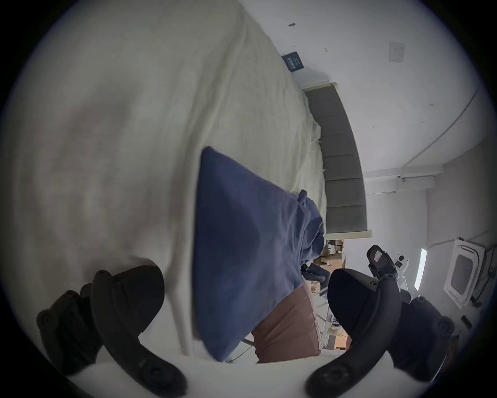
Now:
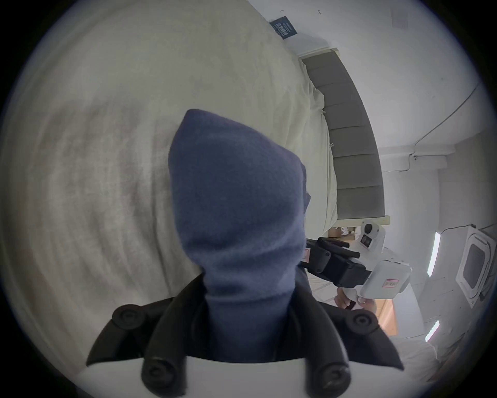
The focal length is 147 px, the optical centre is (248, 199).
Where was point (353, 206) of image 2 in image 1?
[339, 222]
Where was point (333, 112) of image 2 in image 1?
[327, 142]
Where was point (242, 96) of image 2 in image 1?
[268, 136]
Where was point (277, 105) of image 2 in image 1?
[285, 140]
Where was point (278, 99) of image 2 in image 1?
[286, 136]
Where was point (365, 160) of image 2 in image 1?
[352, 183]
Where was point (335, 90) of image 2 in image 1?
[331, 122]
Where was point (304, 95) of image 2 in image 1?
[304, 129]
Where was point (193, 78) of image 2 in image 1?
[251, 125]
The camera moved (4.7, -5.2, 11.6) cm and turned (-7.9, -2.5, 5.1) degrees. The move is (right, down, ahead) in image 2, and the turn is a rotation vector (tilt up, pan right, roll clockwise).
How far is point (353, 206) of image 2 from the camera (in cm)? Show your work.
Same point in image 1: (339, 222)
Lens distortion: too large to triangulate
Depth by eye ≈ 63.2 cm
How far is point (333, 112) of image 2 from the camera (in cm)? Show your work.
Same point in image 1: (327, 142)
Lens distortion: too large to triangulate
Depth by eye ≈ 62.7 cm
